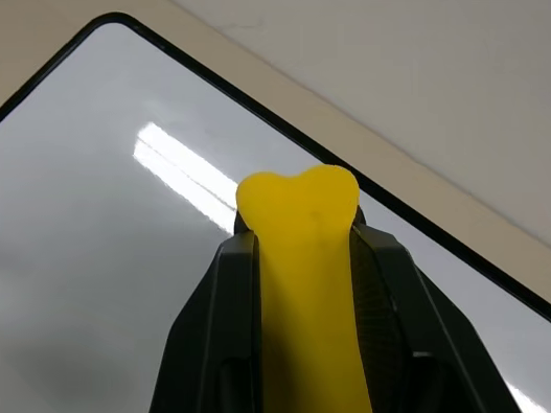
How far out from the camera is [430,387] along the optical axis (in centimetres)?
6.4

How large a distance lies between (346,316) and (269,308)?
17 mm

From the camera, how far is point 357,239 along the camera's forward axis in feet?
0.304

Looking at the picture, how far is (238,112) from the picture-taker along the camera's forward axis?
0.139m

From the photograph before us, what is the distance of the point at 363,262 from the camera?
85 mm

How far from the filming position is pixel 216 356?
62 millimetres

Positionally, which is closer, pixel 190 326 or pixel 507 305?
pixel 190 326

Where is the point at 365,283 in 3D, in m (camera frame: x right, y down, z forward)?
(0.018, 0.016, 0.084)

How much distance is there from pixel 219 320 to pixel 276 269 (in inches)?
1.26

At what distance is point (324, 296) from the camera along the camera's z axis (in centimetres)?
9.4

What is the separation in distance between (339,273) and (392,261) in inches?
0.84

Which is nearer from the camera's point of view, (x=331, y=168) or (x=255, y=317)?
(x=255, y=317)

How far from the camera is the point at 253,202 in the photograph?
0.103 m

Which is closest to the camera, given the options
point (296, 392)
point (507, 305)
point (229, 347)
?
point (229, 347)

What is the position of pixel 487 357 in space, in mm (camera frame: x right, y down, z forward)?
(33, 24, 65)

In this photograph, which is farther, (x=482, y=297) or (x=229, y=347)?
(x=482, y=297)

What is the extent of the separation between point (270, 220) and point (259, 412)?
0.046 metres

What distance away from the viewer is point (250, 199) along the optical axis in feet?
0.340

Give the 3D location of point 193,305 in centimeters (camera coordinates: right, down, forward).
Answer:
(-1.4, 1.7, 7.1)

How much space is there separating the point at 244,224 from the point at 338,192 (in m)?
0.025

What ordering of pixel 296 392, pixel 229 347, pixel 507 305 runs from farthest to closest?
pixel 507 305, pixel 296 392, pixel 229 347

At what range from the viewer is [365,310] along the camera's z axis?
8.3cm
